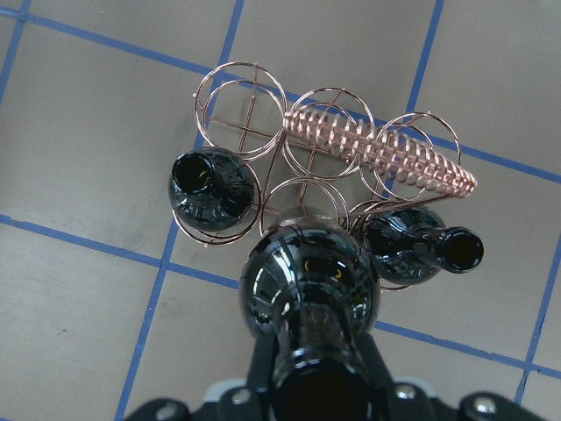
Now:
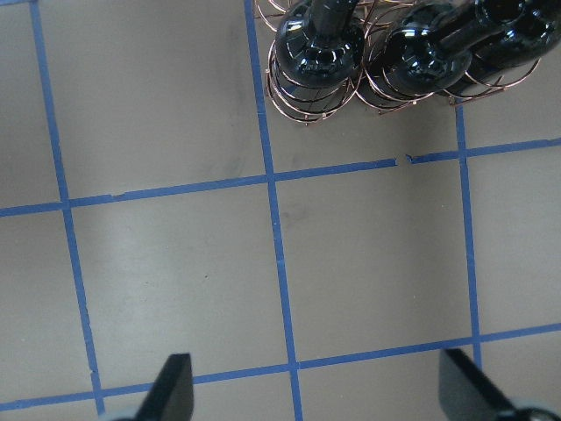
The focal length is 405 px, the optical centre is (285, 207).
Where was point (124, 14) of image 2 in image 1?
[97, 67]
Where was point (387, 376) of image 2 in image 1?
out of view
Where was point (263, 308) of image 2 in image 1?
[104, 383]
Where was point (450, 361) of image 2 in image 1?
on the gripper
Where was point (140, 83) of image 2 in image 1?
[83, 131]
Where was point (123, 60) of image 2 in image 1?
[77, 105]
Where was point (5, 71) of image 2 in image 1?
out of view
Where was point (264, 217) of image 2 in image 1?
[142, 298]
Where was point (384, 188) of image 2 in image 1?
hidden
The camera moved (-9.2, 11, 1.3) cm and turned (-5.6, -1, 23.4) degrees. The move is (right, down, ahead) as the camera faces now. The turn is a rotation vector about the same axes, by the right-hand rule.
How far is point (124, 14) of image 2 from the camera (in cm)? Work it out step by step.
Match in image 1: (97, 67)
Lens distortion: small
Without the rotation = (97, 67) rotated by (5.6, 1, -23.4) degrees = (51, 112)
Shift in y = 112 − 14 = 98 px
Pixels from centre = 112 − 207 = -95 px
Depth = (focal length × move down − pixels from centre × move ahead) ÷ shift = (405 × 11 − (-95) × 1.3) ÷ 98 = (4455 − (-123.5)) ÷ 98 = 4578.5 ÷ 98 = 46.7 cm
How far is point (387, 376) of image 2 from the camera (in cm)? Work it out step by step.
Match in image 1: out of view, so can't triangulate
Depth by eye ≈ 52.4 cm
